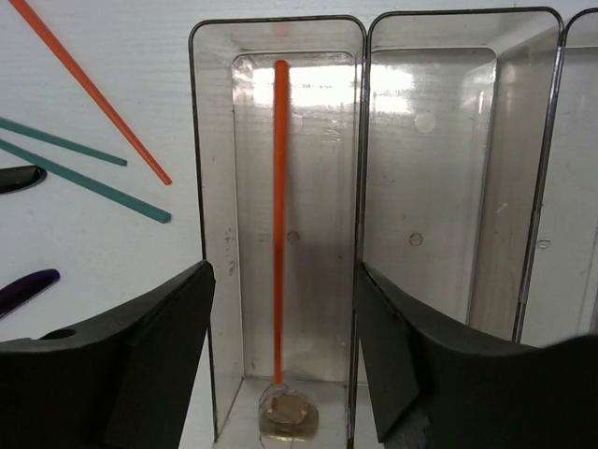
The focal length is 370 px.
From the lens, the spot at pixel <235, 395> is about 261 millimeters away.
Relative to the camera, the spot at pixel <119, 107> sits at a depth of 232 millimeters.
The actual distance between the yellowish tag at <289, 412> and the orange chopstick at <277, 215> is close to 130 millimeters.
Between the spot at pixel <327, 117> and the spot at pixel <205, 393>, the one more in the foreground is the spot at pixel <327, 117>.
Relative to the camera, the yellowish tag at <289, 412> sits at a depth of 241 millimeters.
